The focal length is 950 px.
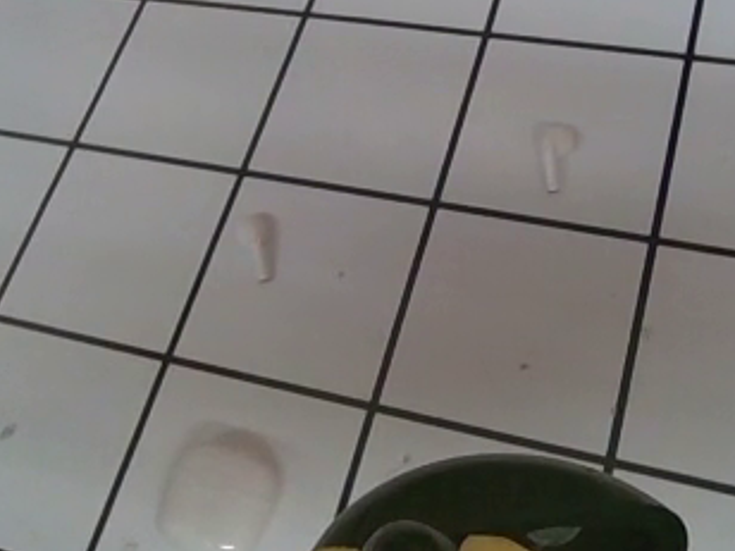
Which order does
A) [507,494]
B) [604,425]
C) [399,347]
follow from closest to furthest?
[507,494]
[604,425]
[399,347]

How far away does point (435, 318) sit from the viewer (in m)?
0.413

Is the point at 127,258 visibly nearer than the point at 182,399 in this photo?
No

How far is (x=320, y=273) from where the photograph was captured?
0.435 m

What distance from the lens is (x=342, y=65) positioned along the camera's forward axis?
484 millimetres

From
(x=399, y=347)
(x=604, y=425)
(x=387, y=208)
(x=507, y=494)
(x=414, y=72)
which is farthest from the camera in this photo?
(x=414, y=72)

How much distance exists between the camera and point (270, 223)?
452mm

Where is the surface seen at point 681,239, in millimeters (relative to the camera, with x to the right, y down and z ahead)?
(136, -16, 404)

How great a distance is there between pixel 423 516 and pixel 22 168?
44.2 cm

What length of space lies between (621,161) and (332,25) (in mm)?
172

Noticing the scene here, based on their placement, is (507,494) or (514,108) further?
(514,108)

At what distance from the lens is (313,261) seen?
0.438 m

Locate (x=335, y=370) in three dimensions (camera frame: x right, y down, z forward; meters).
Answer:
(-0.014, 0.041, 0.413)

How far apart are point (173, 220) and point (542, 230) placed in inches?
7.06

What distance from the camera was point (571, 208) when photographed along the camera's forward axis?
1.385ft

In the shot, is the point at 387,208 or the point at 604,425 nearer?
the point at 604,425

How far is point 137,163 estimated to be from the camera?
19.09 inches

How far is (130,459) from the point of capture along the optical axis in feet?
1.362

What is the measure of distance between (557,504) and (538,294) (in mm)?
304

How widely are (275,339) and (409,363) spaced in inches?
2.46

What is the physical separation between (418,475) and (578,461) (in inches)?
10.98

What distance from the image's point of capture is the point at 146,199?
47.4cm

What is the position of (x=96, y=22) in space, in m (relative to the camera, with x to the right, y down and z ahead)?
(-0.154, -0.144, 0.535)
